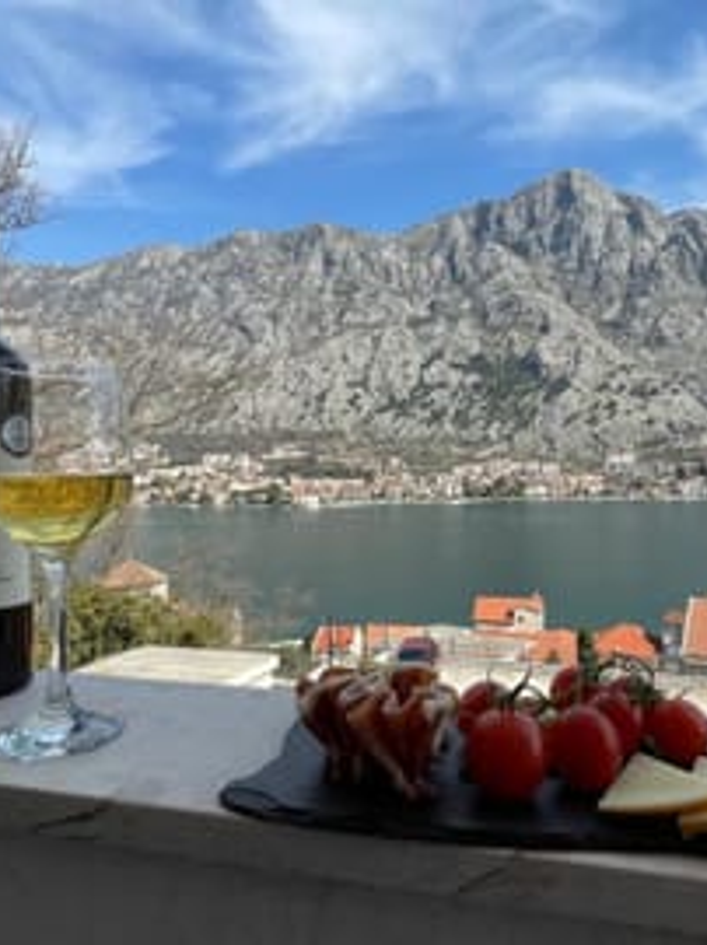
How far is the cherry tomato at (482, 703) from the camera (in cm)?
59.2
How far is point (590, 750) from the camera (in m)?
0.507
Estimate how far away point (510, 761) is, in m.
0.499
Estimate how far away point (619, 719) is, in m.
0.528
